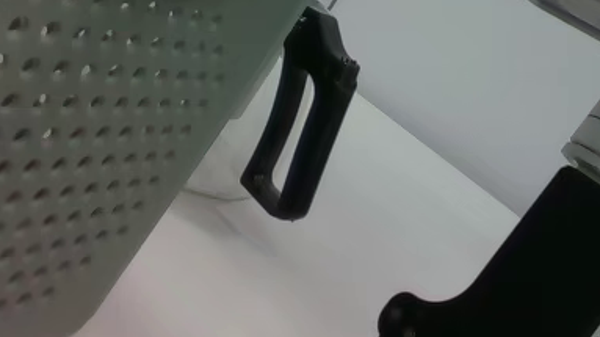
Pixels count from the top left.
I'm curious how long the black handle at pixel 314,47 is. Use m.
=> 0.109
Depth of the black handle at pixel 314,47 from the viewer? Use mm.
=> 495
